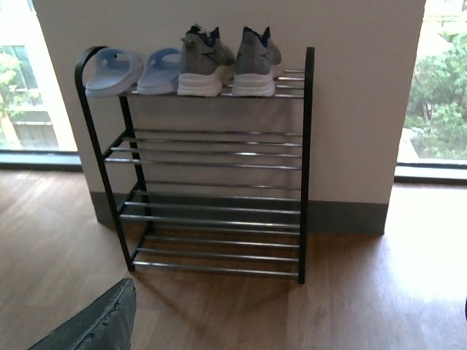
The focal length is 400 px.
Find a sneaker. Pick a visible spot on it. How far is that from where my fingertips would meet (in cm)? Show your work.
Where the fingertips would meet: pixel (300, 293), depth ≈ 10.0 cm
Sneaker: pixel (207, 59), depth ≈ 78.8 cm
Ahead = object depth - fingertip depth = 78.8 - 10.0 = 68.8 cm
Right of the fingertips ≈ -13.0 cm
Down from the fingertips ≈ -30.9 cm
Straight-line distance = sqrt(ahead^2 + right^2 + down^2) = sqrt(68.8^2 + (-13.0)^2 + (-30.9)^2) = 76.5 cm
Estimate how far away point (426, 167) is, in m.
1.498
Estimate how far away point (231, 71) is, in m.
0.831
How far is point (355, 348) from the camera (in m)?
0.907
